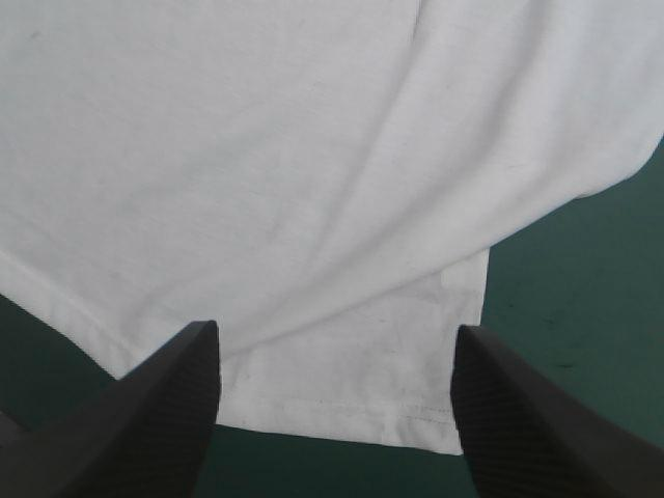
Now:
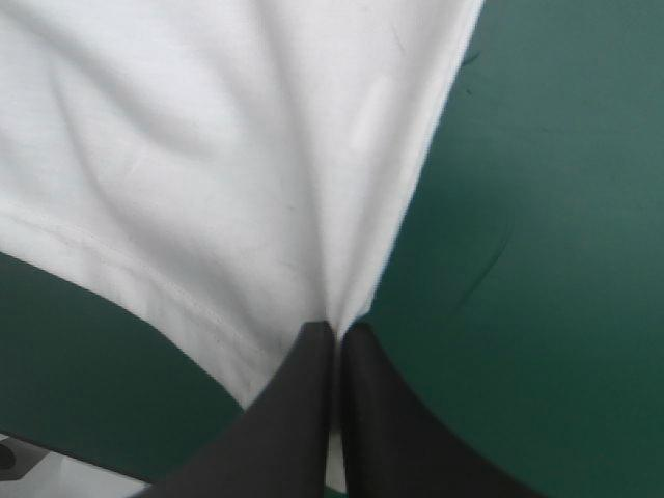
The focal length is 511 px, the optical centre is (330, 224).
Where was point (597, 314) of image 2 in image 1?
out of view
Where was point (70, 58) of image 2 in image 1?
[321, 283]
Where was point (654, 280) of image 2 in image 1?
out of view
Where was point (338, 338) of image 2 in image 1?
on the gripper
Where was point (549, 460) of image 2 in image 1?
out of view
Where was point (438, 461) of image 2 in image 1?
on the gripper
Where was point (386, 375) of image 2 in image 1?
on the gripper
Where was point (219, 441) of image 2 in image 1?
on the gripper
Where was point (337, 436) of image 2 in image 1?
on the gripper
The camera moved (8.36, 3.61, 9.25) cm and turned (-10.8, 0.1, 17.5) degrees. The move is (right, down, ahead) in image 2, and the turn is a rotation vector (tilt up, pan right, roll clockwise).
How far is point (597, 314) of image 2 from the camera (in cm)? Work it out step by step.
In image 1: out of view, so can't triangulate
Estimated depth ≈ 18.1 cm
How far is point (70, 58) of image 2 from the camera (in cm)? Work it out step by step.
In image 1: (321, 283)
Lens distortion: small
With the camera's turn undone = (321, 283) rotated by (10.8, -0.1, -17.5) degrees = (324, 188)
Disparity in x = 324 − 70 = 254 px
Pixels from centre = 324 − 330 = -6 px
Depth = (focal length × move right − pixels from centre × move ahead) ÷ disparity = (511 × 8.36 − (-6) × 9.25) ÷ 254 = (4271.96 − (-55.5)) ÷ 254 = 4327.46 ÷ 254 = 17.0 cm
